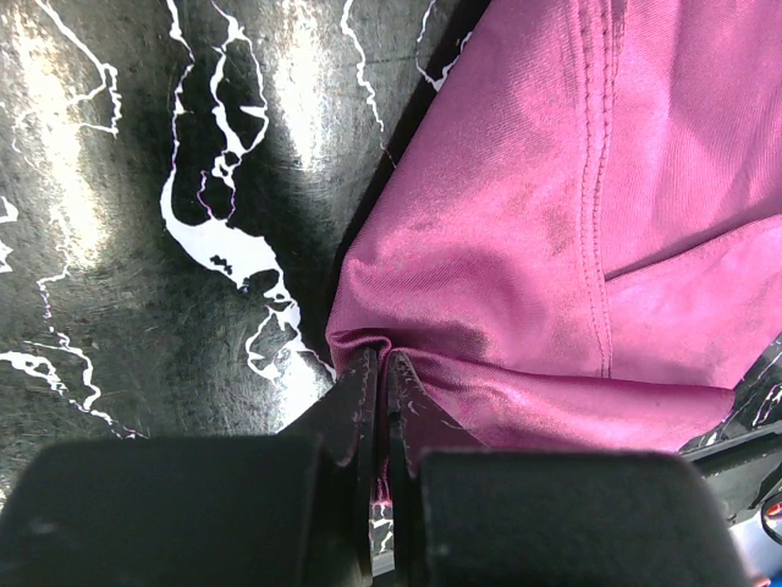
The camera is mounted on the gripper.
[request] The gripper tips — how far from the cloth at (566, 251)?
[reply] 6.9 cm
